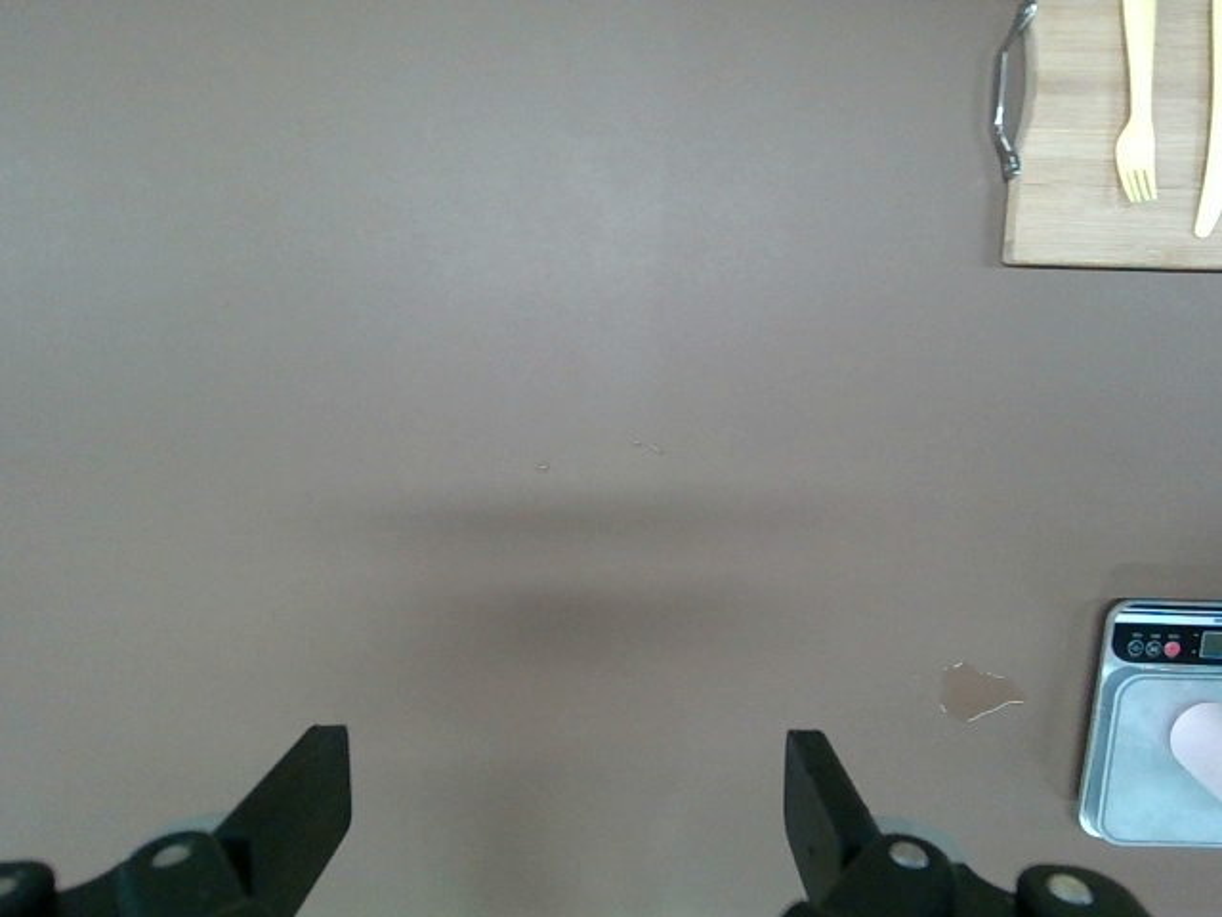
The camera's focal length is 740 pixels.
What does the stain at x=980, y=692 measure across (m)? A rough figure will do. 0.06
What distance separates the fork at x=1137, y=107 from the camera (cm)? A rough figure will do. 51
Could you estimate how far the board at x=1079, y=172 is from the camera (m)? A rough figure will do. 0.53
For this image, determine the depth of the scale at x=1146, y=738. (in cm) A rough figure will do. 57
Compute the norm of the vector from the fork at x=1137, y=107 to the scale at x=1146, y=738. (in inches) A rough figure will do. 19
